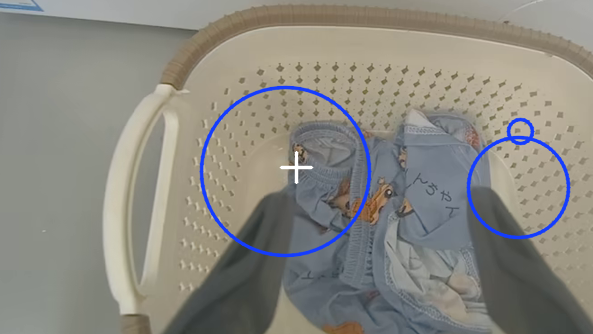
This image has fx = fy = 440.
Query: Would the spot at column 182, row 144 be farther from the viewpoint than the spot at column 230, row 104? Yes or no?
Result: no
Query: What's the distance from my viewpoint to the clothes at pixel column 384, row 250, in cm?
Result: approximately 31.0 cm
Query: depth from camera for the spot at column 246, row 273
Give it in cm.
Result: approximately 8.5 cm
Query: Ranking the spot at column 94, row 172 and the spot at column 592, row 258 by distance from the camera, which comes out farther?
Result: the spot at column 94, row 172
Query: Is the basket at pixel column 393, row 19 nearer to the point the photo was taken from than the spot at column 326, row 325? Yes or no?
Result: yes
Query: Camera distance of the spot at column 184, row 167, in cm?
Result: approximately 25.2 cm
